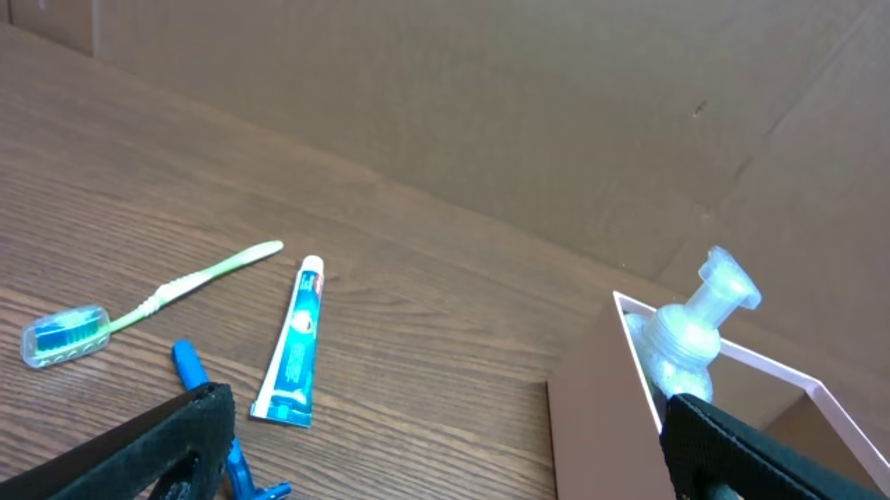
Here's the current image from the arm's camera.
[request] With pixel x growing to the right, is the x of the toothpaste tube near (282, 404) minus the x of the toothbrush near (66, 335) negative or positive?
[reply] positive
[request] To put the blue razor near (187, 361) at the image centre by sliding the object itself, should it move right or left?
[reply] right
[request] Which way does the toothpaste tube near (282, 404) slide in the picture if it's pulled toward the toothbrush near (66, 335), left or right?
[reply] left
